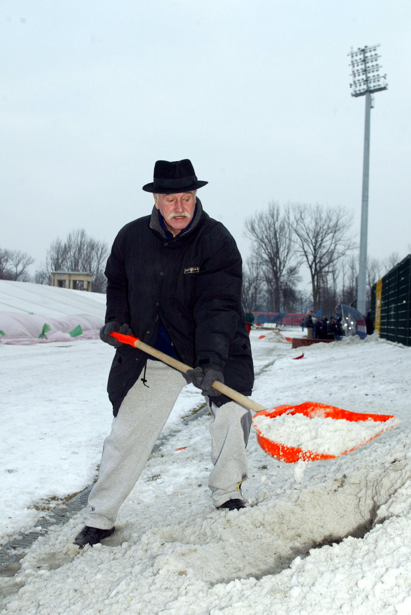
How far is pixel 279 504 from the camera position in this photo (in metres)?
2.46

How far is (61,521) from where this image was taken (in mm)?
2611

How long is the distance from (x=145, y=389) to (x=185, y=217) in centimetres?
89

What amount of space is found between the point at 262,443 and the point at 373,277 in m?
56.6

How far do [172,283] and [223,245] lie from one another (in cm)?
33

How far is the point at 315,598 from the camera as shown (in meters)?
1.56

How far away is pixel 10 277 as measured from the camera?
185 feet

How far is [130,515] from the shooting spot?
268 cm

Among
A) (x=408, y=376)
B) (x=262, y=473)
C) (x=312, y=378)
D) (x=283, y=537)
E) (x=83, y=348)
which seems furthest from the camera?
(x=83, y=348)

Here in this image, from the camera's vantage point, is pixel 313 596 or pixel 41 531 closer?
pixel 313 596

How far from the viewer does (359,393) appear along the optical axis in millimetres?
5735

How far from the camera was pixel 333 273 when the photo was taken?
151 feet

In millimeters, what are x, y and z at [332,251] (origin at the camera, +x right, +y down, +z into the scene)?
(11085, -4854, 43537)

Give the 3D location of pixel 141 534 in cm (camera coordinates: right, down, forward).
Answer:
(-30, 107, 236)

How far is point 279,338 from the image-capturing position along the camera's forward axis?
21.7m

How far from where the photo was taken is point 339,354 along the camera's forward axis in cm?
1112

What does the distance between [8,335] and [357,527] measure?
1371cm

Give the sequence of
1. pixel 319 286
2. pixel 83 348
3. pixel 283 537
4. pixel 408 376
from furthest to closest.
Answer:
pixel 319 286 → pixel 83 348 → pixel 408 376 → pixel 283 537

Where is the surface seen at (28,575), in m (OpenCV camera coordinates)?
(-0.73, 1.10, 2.05)

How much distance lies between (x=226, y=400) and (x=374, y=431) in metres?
0.95

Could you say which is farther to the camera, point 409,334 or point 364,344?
point 364,344

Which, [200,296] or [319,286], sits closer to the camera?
[200,296]

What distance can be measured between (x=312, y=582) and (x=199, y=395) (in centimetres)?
465
